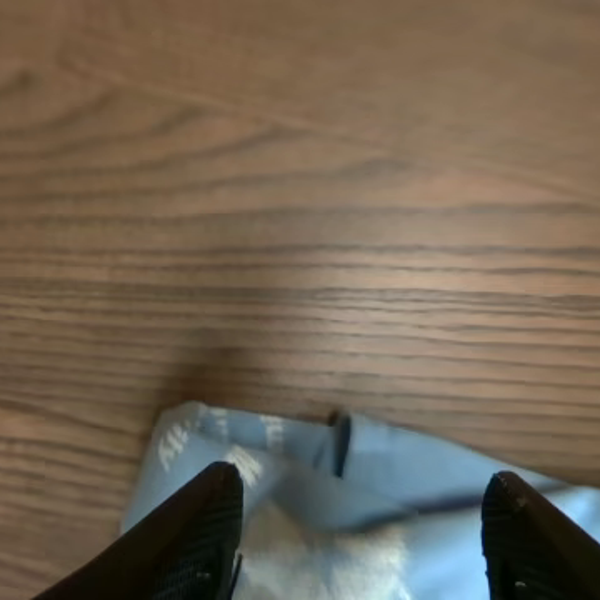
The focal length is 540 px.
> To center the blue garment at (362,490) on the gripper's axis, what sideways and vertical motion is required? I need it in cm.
left 0.1 centimeters, then down 8.3 centimeters
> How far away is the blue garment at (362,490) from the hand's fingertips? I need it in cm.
11.7 centimeters
